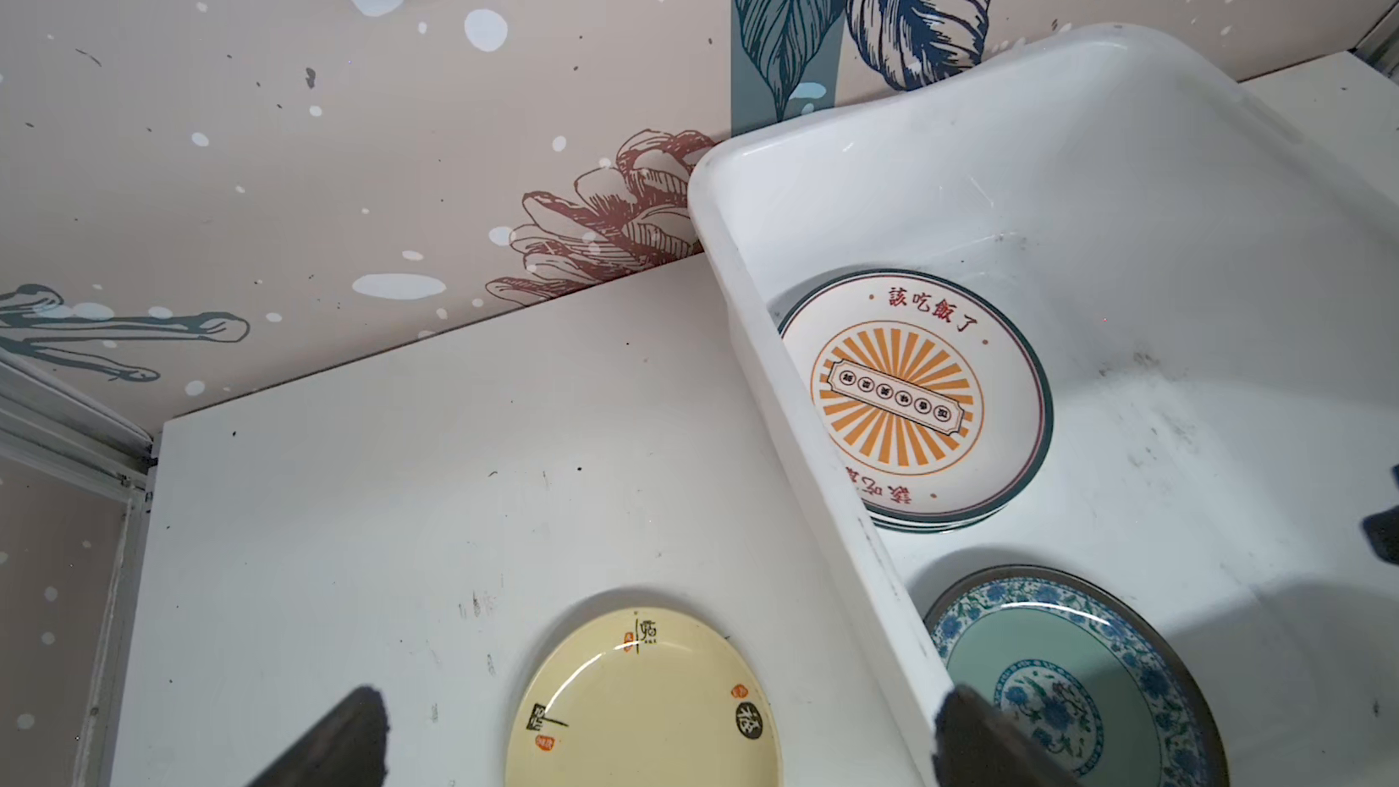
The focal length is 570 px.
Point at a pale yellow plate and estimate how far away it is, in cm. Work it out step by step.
Pixel: (646, 767)
Edge pixels: (507, 757), (780, 757)
Apparent span = 780 - 507 = 273 px
Actual span ≈ 15.3 cm
Depth = focal length × actual span / apparent span = 570 × 15.3 / 273 = 31.9 cm
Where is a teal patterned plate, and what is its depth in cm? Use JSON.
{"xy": [1035, 637], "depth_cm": 33.2}
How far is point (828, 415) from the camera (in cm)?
38.8
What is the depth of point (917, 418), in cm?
38.1
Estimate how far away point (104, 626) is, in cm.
44.2
